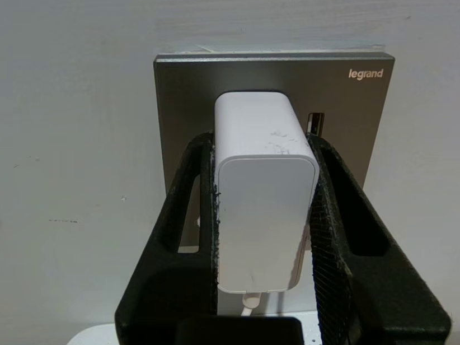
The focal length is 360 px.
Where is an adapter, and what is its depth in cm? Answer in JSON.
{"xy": [261, 177], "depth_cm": 10.5}
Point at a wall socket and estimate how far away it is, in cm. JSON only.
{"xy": [356, 99], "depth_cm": 14.2}
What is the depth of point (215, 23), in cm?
13.2
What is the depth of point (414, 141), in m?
0.163
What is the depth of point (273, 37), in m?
0.135
